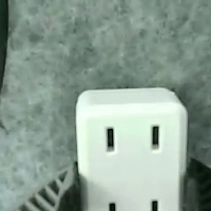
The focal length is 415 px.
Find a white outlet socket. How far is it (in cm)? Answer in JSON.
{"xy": [132, 150], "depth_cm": 10.4}
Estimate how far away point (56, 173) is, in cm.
12.3
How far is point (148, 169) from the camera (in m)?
0.105
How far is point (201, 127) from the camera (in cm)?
12.0
